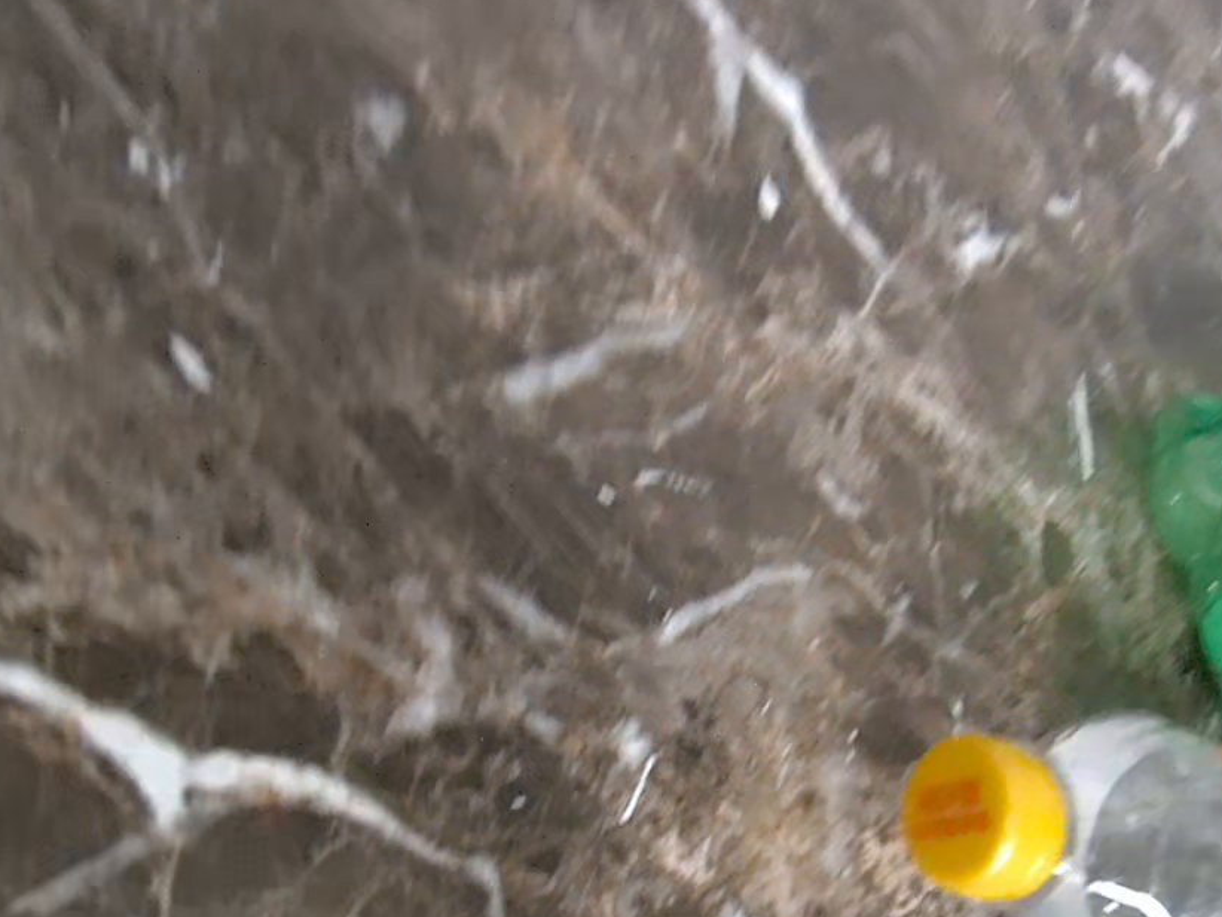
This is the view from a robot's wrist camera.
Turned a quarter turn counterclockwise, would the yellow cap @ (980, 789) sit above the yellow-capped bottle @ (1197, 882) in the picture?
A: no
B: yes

A: no

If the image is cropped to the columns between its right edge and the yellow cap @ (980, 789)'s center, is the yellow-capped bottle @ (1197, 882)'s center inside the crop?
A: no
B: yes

B: yes

